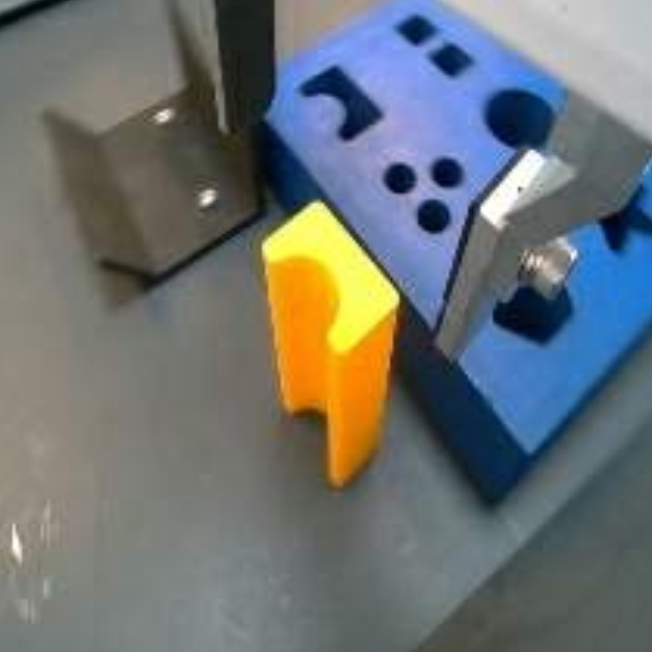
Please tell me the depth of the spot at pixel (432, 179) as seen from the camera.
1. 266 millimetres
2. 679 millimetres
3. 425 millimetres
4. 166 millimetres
1. 266 millimetres
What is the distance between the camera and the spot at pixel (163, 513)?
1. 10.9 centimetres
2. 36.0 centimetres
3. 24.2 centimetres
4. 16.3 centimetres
3. 24.2 centimetres
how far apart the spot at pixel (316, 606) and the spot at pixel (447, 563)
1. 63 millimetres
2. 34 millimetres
1. 63 millimetres
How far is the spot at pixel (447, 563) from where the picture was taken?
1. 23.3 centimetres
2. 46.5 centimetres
1. 23.3 centimetres
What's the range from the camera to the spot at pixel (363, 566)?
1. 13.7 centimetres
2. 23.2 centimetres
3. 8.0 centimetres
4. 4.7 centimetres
2. 23.2 centimetres
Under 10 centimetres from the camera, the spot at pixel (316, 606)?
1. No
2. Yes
1. No
